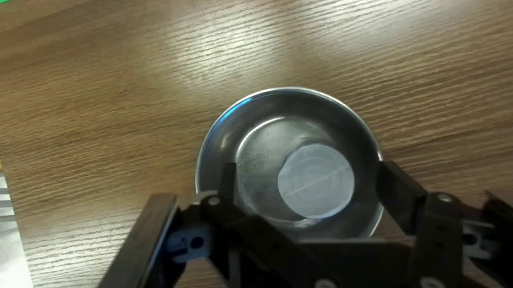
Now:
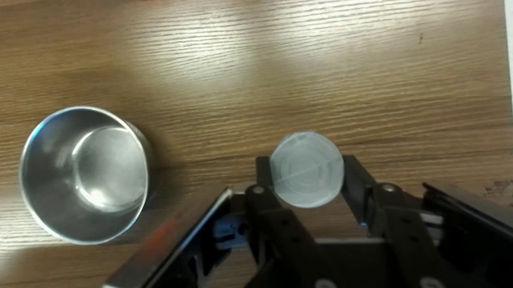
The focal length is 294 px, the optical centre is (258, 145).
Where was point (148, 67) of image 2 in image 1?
[314, 39]
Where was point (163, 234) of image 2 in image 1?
on the gripper
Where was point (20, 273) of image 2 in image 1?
out of view
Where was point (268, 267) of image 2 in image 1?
on the gripper
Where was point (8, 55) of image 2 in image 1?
[132, 53]
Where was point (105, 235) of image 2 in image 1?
hidden
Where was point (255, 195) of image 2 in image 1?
on the gripper
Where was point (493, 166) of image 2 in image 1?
out of view
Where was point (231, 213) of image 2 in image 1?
on the gripper
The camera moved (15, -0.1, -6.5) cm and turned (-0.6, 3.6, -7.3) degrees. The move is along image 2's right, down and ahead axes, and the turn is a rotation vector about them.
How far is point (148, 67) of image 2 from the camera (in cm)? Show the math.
Match in image 1: (314, 39)
Lens distortion: small
With the camera's turn undone = (314, 39) rotated by (0.6, -3.6, 7.3) degrees = (308, 43)
Parallax in x = 308 - 148 = 160 px
Pixels from centre = 308 - 258 = 50 px
Depth = (focal length * move right - pixels from centre * move ahead) / parallax = (294 * 15 - 50 * (-6.5)) / 160 = (4410 - (-325)) / 160 = 4735 / 160 = 29.6 cm
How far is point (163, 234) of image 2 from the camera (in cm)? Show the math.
Match in image 1: it moves with the camera, so can't triangulate
Estimated depth ≈ 9.7 cm
